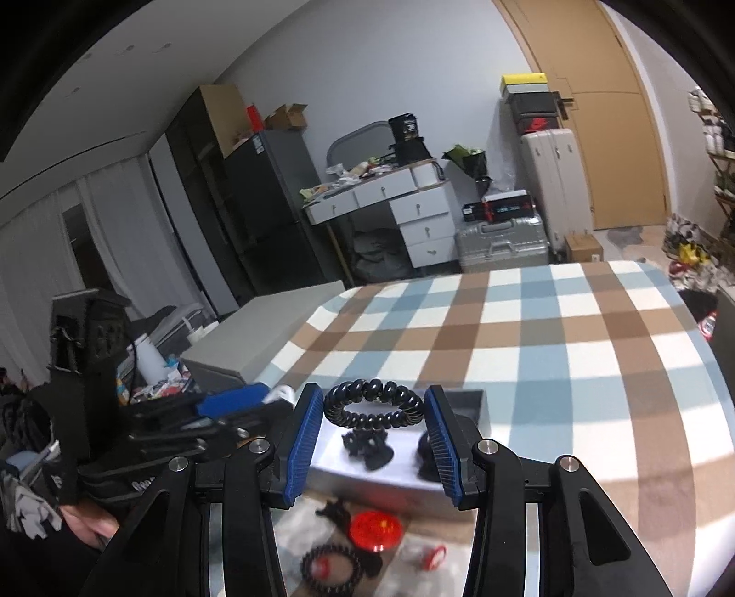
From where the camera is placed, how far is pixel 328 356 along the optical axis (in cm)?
48.9

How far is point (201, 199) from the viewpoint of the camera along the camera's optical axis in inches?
86.66

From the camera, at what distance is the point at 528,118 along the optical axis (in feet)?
3.524

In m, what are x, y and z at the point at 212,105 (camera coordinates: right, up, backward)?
(-1.430, 1.874, -1.643)

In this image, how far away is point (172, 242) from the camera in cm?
258.5

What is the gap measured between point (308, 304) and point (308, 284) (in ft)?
5.271

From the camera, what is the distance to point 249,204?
1.954 meters

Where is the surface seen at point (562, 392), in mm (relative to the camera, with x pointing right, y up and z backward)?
(194, -77, -240)

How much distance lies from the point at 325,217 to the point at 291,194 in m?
0.331

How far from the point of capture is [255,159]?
5.564 ft

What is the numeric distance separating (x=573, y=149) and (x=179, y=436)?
5.485 feet

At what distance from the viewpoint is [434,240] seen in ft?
5.363

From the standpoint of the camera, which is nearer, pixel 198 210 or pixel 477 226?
pixel 477 226

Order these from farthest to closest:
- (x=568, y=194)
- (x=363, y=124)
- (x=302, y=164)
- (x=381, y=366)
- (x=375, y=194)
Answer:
(x=302, y=164), (x=363, y=124), (x=375, y=194), (x=568, y=194), (x=381, y=366)

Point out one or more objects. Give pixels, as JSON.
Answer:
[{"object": "black beaded bracelet", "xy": [329, 567]}, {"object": "black spiral hair tie", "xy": [373, 406]}]

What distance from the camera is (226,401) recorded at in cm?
18.4

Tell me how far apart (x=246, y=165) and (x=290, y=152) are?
35.1 cm

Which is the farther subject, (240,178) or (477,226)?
(240,178)
